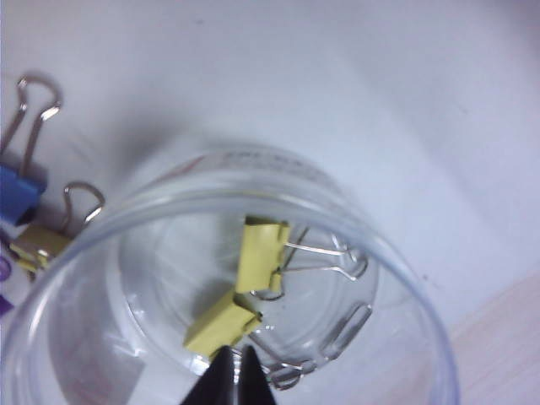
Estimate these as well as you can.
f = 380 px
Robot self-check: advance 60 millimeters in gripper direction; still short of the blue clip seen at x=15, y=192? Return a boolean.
False

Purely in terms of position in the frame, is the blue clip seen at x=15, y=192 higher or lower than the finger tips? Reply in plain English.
In the frame, the blue clip seen at x=15, y=192 appears higher than the finger tips.

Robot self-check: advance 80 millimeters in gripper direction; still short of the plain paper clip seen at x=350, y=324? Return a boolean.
False

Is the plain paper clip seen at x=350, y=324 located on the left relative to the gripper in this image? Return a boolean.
False

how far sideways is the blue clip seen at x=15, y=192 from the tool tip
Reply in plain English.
To line the gripper up with the blue clip seen at x=15, y=192, it needs to move 0.077 meters left.

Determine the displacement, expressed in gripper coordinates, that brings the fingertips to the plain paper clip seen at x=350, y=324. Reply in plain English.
In the tool frame, the offset from the fingertips to the plain paper clip seen at x=350, y=324 is 0.037 meters right, 0.034 meters down and 0.043 meters forward.

